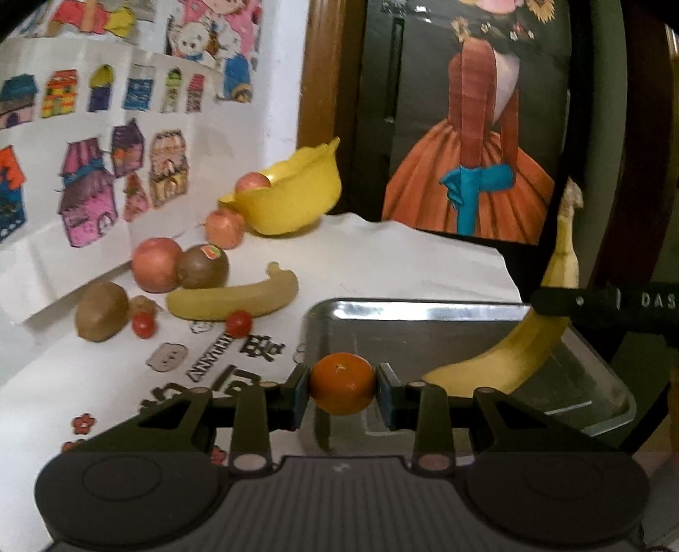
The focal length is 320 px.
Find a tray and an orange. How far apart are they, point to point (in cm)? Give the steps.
Tray: at (416, 336), depth ≈ 30.2 cm
Orange: at (343, 382), depth ≈ 13.4 cm
Difference across the image ≈ 7.2 cm
Depth difference = 30.2 - 13.4 = 16.8 cm
Distance = sqrt(difference across the image^2 + depth difference^2) = sqrt(7.2^2 + 16.8^2) = 18.3 cm
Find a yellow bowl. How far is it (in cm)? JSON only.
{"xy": [305, 188], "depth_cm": 43.4}
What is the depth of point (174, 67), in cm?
28.5
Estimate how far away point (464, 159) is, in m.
0.815
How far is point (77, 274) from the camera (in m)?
0.237
